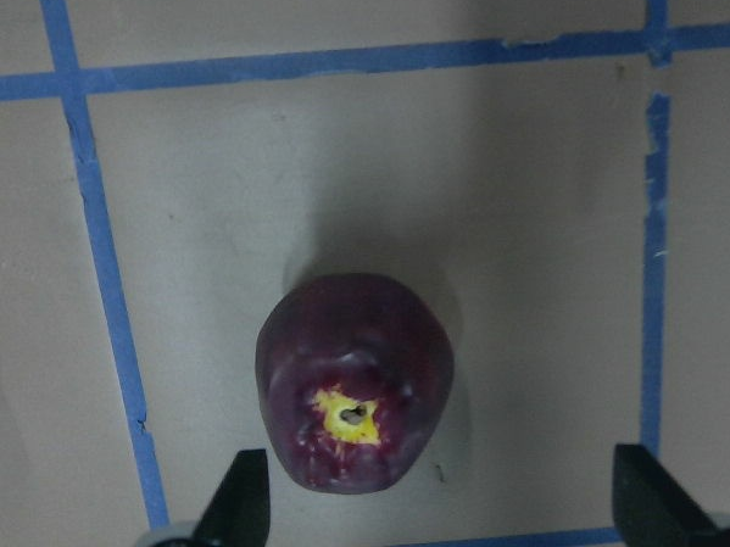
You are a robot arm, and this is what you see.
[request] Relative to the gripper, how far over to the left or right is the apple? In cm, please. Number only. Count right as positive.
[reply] -2.5
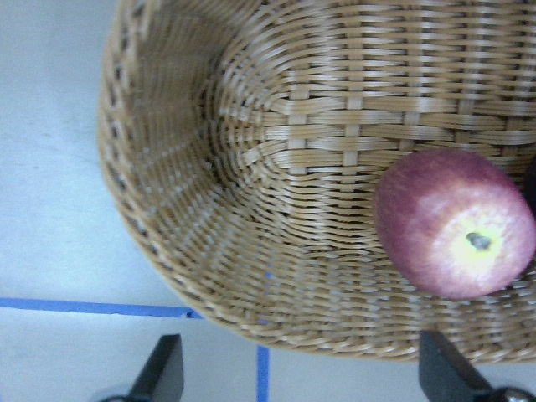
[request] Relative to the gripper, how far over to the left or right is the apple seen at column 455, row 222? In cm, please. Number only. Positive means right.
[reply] 7.5
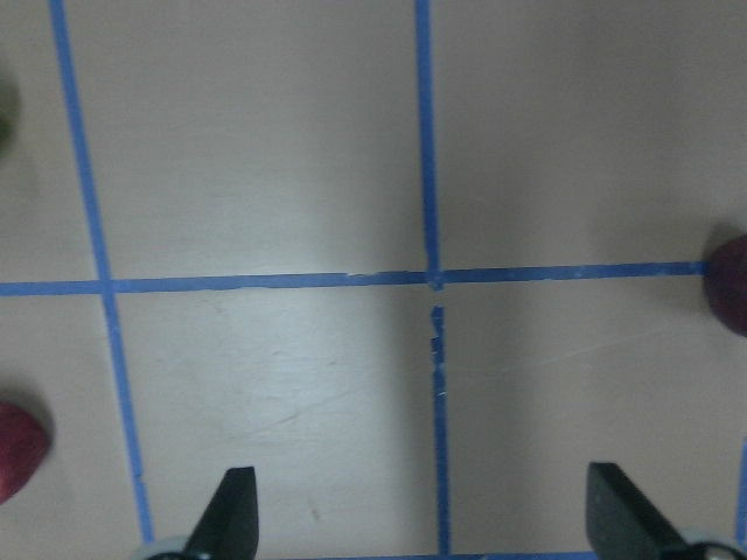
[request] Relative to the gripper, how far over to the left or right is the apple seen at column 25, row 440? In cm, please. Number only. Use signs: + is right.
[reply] -27.1
